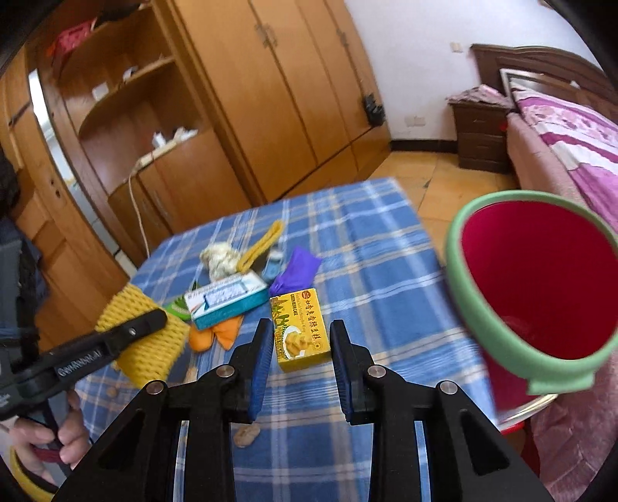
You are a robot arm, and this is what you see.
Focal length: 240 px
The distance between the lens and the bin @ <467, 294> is 16 cm.
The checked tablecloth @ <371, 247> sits 27 cm from the camera.
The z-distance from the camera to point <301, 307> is 12 cm.
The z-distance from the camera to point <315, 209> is 39 cm.
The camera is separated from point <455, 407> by 5 cm.
